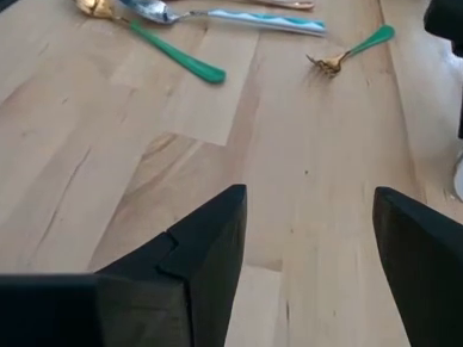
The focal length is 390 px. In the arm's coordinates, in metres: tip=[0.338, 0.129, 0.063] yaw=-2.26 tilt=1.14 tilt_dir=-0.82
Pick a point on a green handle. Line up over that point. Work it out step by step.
Green handle: pixel (208, 73)
Going straight down, the gripper lands at: (248, 314)
Gap right in the picture ≈ -0.040 m
Gap up in the picture ≈ 0.162 m
Picture right, in the arm's axes = (cos(yaw), sin(yaw)) = (cos(-2.26), sin(-2.26)) = (-0.636, -0.772)
Picture up, in the arm's axes = (-sin(yaw), cos(yaw)) = (0.772, -0.636)
Move = gap right * picture right + gap up * picture up = -0.040 * (-0.636, -0.772) + 0.162 * (0.772, -0.636) = (0.151, -0.072) m
Goal = tip + move = (0.338, 0.129) + (0.151, -0.072) = (0.489, 0.057) m
Distance to move = sqrt(0.151^2 + (-0.072)^2) = 0.167 m
Already lined up (within 0.02 m)? 0.167 >= 0.02, so no
